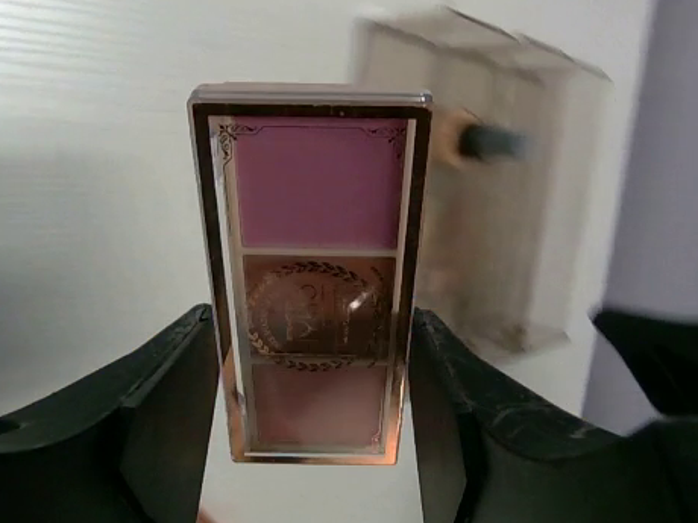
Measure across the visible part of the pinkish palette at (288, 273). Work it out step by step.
Physical size ≈ 4.3 cm
Edge pixels: (211, 271), (413, 277)
Apparent size = √((413 − 211)² + (277 − 271)²) = 202 px
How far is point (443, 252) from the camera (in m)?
0.472
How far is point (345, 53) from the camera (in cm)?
35.7
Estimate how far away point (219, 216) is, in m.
0.121
